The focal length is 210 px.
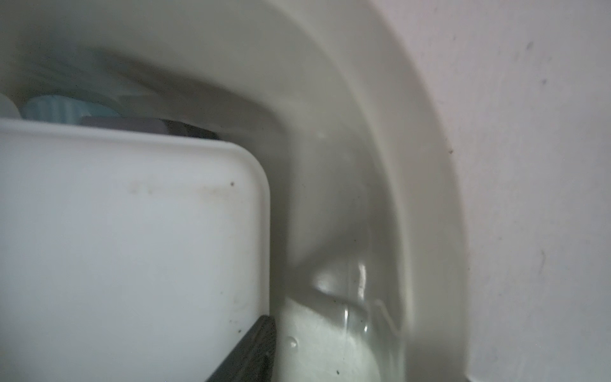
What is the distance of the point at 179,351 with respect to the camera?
0.089 meters

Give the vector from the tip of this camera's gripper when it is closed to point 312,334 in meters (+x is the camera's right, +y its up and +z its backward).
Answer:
(-0.007, -0.017, -0.020)

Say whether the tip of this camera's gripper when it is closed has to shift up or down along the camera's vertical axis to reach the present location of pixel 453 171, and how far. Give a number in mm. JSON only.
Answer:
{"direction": "up", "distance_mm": 60}

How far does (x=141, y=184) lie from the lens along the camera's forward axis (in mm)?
80

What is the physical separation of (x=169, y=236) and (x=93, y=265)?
27 millimetres

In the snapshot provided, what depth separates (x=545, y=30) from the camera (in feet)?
0.240

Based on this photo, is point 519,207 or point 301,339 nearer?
point 519,207

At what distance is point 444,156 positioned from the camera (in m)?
0.085

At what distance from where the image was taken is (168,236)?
8.4 centimetres

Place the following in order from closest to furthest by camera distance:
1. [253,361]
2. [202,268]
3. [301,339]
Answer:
[253,361]
[202,268]
[301,339]

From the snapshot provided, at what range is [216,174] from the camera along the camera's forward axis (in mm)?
86

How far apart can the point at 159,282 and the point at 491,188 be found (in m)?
0.134

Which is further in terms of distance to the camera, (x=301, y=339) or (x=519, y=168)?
(x=301, y=339)

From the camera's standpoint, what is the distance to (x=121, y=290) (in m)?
0.082

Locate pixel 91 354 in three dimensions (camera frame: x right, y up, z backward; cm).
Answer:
(-8.7, -5.6, -8.2)

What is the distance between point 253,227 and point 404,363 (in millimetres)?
76

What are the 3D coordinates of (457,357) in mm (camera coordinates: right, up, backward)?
(60, -63, -90)

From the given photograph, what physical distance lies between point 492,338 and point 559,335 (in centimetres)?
2.1

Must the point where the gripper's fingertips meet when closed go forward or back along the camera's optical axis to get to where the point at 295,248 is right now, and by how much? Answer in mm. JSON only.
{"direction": "forward", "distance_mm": 19}

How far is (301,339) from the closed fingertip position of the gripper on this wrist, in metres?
0.032

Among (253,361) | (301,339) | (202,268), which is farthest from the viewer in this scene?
(301,339)

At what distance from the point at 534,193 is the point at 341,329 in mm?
98

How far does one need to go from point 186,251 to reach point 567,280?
0.144 metres

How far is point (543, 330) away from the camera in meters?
0.081

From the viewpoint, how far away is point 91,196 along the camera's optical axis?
77 mm

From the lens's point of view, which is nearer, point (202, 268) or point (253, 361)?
point (253, 361)

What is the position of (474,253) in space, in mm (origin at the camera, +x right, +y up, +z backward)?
(63, -21, -85)
